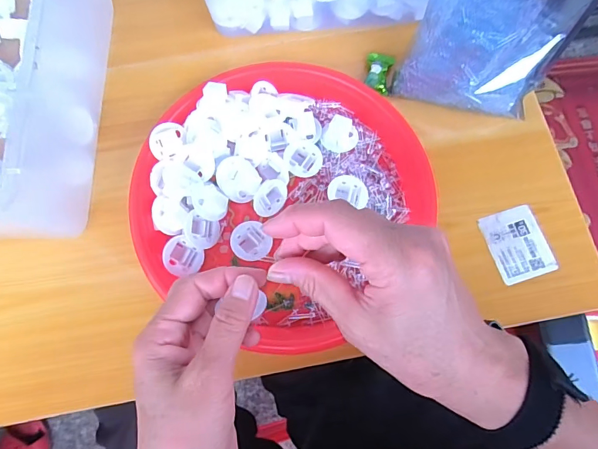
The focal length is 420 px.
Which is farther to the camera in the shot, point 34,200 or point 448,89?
point 448,89

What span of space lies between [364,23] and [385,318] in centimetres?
31.7

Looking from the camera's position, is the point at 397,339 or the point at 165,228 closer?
the point at 397,339

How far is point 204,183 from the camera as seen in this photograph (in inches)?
13.34

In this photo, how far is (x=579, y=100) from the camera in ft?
3.222

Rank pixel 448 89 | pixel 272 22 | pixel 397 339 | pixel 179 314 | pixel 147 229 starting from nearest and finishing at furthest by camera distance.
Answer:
pixel 397 339 < pixel 179 314 < pixel 147 229 < pixel 448 89 < pixel 272 22

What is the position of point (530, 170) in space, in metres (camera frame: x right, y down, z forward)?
(0.208, -0.049, 0.387)

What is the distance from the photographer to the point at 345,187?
34.4 centimetres

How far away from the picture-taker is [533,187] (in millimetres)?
384

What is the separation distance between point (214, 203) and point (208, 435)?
0.184 m

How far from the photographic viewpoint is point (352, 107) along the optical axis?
37.7cm

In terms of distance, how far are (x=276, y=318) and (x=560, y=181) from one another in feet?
0.912

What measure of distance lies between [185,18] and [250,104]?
0.174 meters

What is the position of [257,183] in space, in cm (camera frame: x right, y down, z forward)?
(-3.4, -3.4, 33.9)

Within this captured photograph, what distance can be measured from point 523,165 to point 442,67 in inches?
4.84

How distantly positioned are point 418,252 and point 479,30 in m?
0.215

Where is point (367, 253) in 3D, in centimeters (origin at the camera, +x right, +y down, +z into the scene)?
(3.1, 1.3, 19.3)

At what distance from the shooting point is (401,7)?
0.394 m

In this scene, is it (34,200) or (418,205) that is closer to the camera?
(34,200)

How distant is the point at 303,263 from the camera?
0.232 meters

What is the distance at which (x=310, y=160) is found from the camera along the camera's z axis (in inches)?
14.05

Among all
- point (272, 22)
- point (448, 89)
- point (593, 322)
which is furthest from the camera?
point (593, 322)

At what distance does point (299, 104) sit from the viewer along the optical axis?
0.366m
